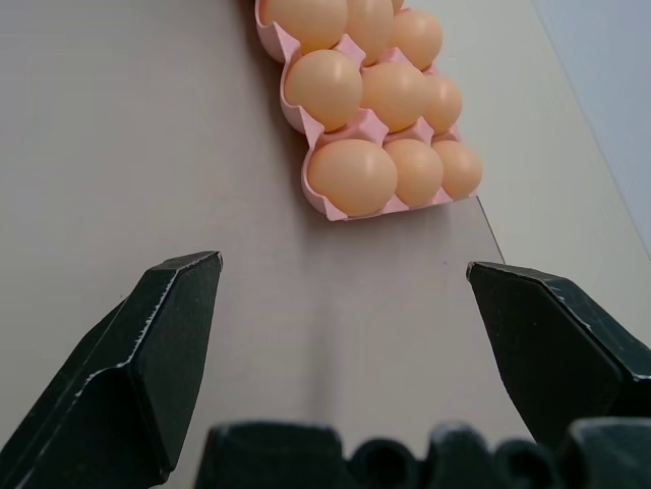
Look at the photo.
The photo places the carton at (316, 199) at a depth of 195mm.
Of the point at (567, 326) and the point at (326, 106), the shallower in depth is the point at (567, 326).
Between the point at (369, 112) and the point at (309, 392), the more distant from the lens is the point at (369, 112).
